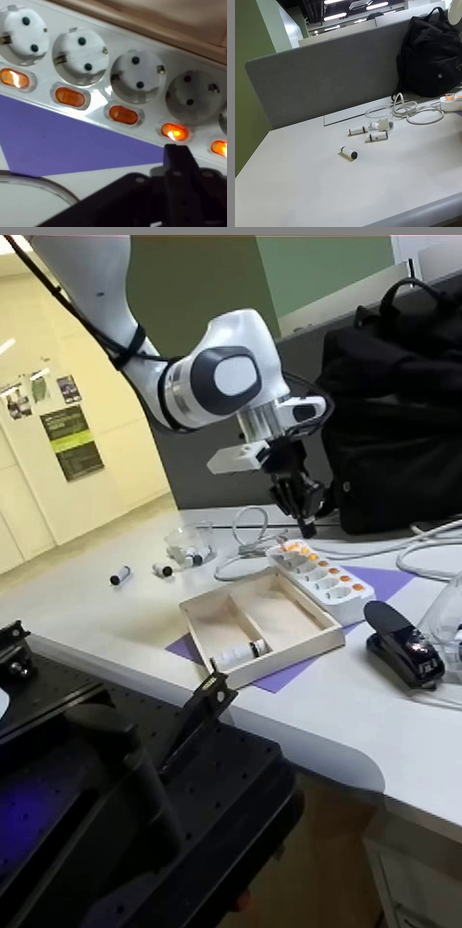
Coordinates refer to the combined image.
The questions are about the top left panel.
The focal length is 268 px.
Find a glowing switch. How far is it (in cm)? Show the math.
Pixel: (175, 131)
Edges: (161, 127), (189, 137)
Size in pixels = sqrt((189 - 161)^2 + (137 - 127)^2) = 30 px
Real size: about 2.3 cm
Distance from the camera = focal length * real size / size in pixels = 268 * 2.3 / 30 = 20.5 cm
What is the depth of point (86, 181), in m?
0.273
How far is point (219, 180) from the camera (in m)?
0.124
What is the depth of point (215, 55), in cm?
19.4
